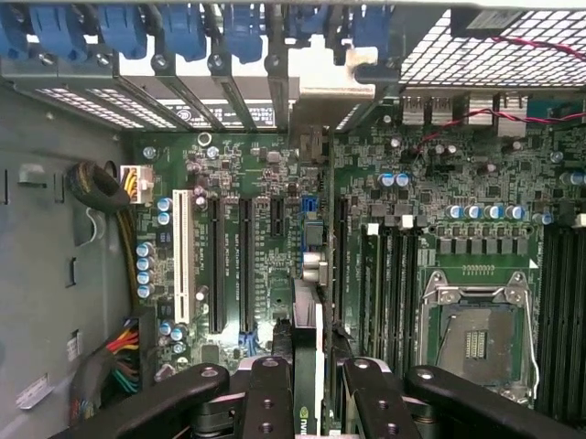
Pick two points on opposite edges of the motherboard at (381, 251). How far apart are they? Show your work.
Real size ~ 27.6 cm
Endpoints: (137, 233), (543, 264)
Apparent size = sqrt((543 - 137)**2 + (264 - 233)**2) = 407 px
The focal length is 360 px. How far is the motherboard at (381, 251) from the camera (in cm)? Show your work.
Distance from the camera = focal length * real size / apparent size = 360 * 27.6 / 407 = 24.4 cm
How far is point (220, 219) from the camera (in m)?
0.238
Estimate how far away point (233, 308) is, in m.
0.243
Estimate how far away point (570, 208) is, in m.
0.236
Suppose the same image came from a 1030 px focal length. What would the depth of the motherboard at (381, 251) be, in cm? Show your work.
Distance from the camera = focal length * real size / apparent size = 1030 * 27.6 / 407 = 69.8 cm
